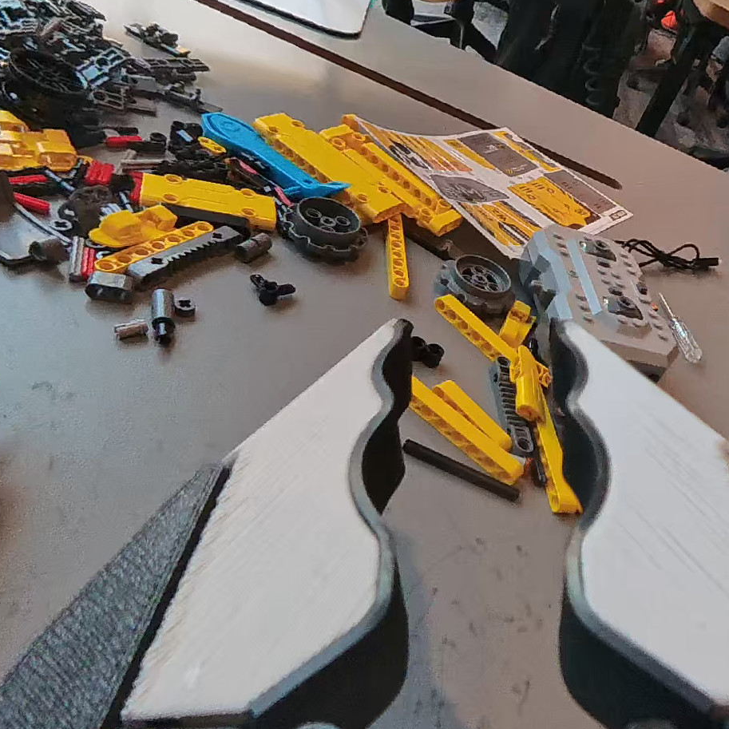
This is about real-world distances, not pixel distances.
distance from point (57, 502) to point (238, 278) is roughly 12.3 centimeters
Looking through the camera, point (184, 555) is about 8.3 centimeters away.
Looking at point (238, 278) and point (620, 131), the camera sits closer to point (238, 278).
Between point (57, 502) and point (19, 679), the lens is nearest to point (19, 679).
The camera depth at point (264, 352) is 26.2 centimeters.
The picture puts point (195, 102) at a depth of 38.5 centimeters.
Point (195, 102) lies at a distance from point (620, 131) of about 41.7 centimeters.
